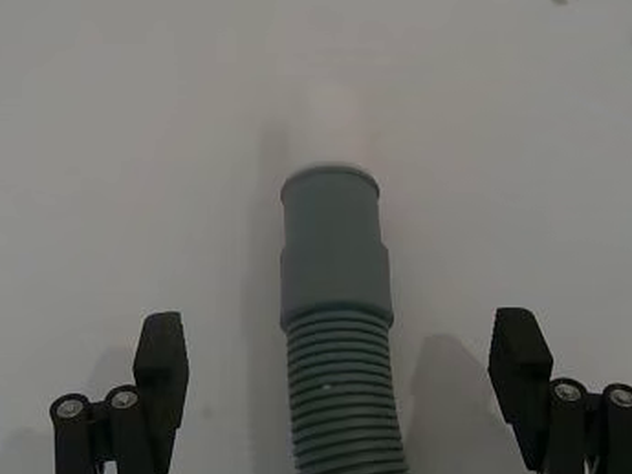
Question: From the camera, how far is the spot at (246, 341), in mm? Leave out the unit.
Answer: 158

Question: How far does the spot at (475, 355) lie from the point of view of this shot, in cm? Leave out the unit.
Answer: 15.3

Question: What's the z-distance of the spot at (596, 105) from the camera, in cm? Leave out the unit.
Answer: 18.4

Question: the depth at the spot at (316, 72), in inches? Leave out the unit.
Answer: 7.5

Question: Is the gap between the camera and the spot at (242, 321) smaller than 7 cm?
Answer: no

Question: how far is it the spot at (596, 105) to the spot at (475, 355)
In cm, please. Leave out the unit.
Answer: 7.6

